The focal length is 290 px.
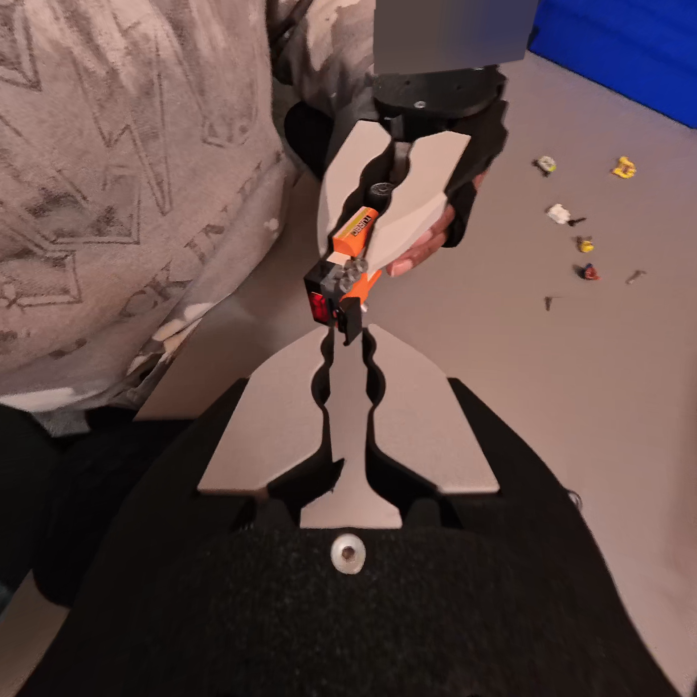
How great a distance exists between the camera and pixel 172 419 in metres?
0.244

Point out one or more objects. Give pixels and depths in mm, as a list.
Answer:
- red tail light (318, 305): 153 mm
- car (354, 230): 148 mm

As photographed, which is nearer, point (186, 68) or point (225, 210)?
point (186, 68)

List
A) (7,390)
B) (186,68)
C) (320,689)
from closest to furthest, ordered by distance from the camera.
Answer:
(320,689)
(186,68)
(7,390)

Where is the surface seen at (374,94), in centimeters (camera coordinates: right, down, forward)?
(1.6, -15.5, 17.9)

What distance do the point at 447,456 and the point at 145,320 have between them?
0.240 m

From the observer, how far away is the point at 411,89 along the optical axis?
17.4cm

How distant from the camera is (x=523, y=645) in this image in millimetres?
40

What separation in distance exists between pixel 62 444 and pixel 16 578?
0.343 ft

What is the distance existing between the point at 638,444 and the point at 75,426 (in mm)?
573

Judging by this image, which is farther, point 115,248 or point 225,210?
point 225,210

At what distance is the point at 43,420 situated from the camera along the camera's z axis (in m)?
0.291

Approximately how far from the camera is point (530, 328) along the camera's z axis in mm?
312

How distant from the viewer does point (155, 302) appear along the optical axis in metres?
0.217

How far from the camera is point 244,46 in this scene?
19.0cm

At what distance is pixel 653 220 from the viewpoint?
36.9cm

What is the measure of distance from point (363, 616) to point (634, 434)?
0.385 meters

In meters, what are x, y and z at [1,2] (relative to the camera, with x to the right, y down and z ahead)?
(-0.119, -0.119, 0.101)
